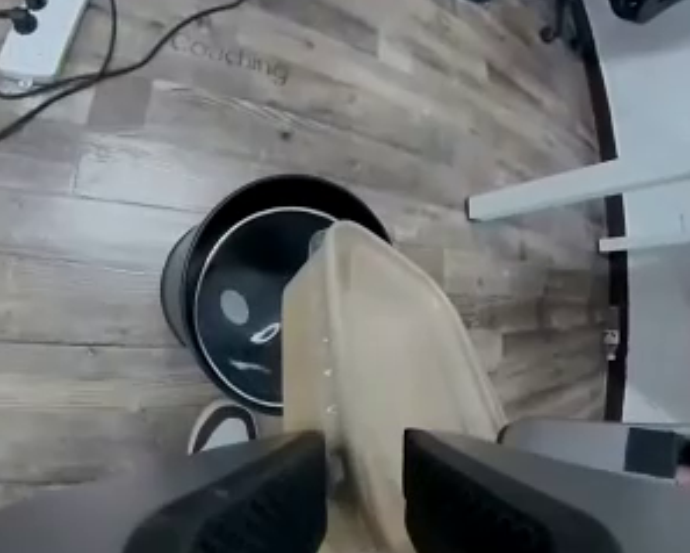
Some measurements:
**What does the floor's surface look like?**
It has a grey-brown wood plank pattern.

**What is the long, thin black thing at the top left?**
It is a black cable.

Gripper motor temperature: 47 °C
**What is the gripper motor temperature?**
The gripper motor temperature is 47 °C.

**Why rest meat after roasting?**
Resting lets the juices settle back into the meat so it stays moist.

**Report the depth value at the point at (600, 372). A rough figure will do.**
1.34m

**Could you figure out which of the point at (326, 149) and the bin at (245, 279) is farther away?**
the point at (326, 149)

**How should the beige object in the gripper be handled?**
Grip it firmly and keep it steady.

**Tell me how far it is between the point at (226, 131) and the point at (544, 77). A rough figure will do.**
1.32m

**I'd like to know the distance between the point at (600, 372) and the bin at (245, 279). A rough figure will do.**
1.58m

